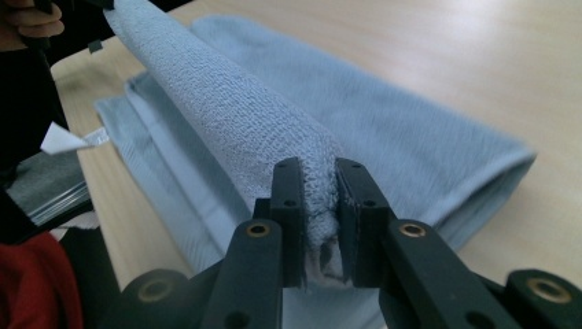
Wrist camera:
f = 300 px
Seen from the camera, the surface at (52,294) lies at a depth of ten inches.
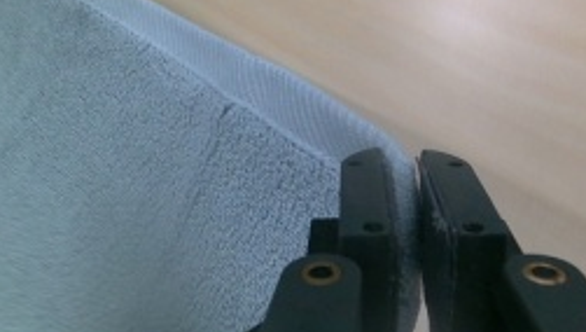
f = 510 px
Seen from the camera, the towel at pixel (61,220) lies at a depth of nine inches.
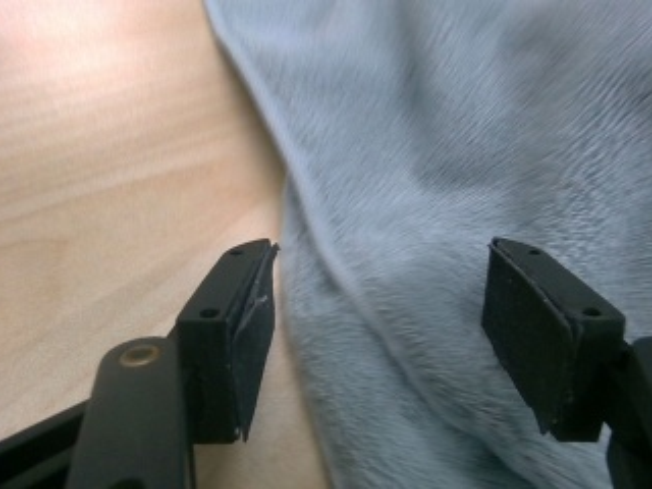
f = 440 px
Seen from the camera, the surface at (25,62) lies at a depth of six inches.
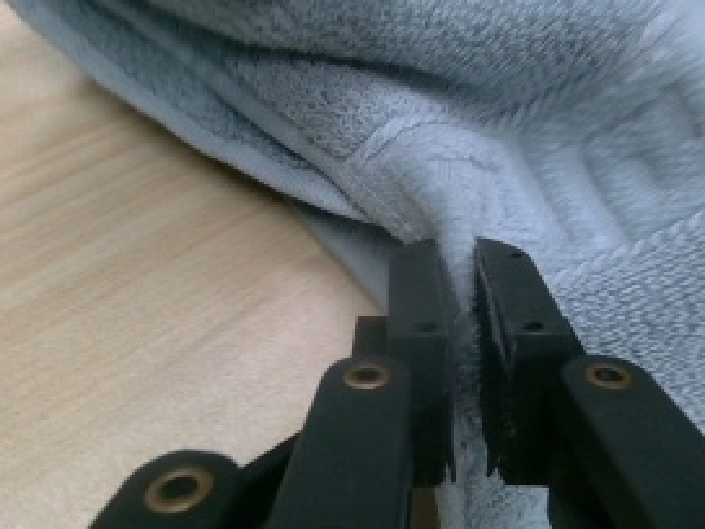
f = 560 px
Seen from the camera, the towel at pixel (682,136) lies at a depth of six inches.
